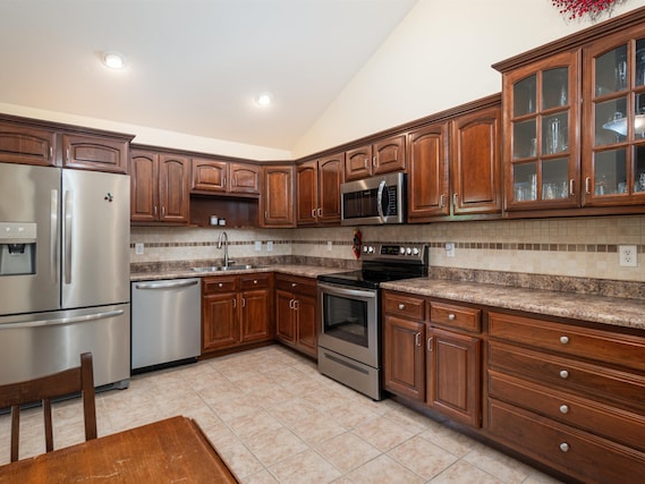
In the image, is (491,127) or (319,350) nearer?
(491,127)

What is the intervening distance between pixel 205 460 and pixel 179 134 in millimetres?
4058

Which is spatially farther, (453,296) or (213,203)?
(213,203)

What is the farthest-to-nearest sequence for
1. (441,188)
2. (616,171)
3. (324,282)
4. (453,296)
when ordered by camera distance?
1. (324,282)
2. (441,188)
3. (453,296)
4. (616,171)

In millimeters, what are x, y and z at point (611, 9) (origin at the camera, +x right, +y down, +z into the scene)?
(1764, -1417, 2165)

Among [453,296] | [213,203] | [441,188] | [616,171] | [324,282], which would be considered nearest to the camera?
[616,171]

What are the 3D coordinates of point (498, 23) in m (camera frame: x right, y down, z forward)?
(1.34, -1.66, 2.72)

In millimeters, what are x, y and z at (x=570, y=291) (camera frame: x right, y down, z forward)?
(1617, 325, 2317)

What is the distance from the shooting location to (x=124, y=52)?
3.12 meters

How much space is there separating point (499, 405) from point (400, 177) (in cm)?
180

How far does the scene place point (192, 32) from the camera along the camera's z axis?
3.10 metres

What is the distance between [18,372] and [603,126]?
13.8 feet

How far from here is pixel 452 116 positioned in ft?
8.73

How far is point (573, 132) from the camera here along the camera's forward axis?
1938 mm

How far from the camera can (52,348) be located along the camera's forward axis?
2.92 meters

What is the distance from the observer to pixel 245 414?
107 inches

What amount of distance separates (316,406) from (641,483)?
1.93 meters

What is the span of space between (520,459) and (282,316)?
8.56 feet

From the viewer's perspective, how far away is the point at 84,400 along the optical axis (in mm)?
1181

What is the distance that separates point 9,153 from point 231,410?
8.47 feet

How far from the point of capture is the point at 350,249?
4161 mm

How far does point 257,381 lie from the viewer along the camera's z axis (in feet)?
10.9

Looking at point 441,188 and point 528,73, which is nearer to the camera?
point 528,73
